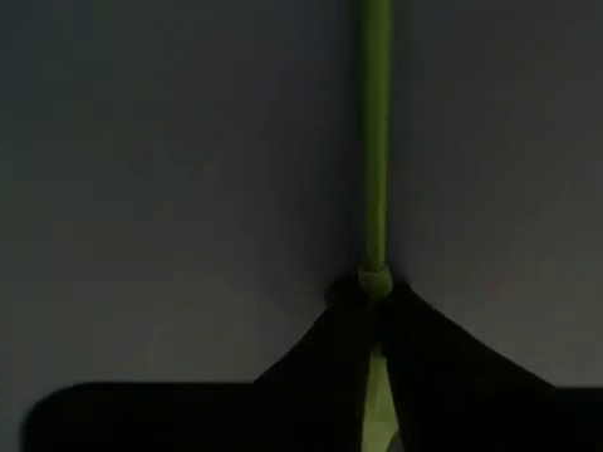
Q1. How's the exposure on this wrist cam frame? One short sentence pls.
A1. It's very dark and underexposed.

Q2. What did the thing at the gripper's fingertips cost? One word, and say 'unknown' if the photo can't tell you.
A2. Unknown

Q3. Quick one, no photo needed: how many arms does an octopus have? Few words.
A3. Eight arms

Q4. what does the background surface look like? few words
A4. Plain, dark grey

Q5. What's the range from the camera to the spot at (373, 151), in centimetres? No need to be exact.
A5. ~8 centimetres

